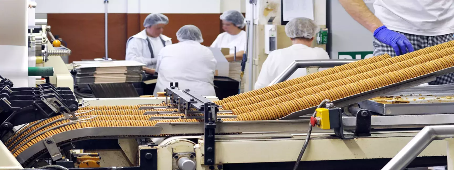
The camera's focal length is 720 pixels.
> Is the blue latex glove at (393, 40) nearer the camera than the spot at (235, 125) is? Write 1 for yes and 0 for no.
0
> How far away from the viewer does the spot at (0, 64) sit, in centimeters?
~278.8 centimeters
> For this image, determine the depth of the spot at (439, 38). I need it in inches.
~130.2 inches
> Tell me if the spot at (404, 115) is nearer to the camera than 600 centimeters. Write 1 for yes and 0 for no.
1
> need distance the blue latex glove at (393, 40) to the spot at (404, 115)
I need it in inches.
~27.6 inches
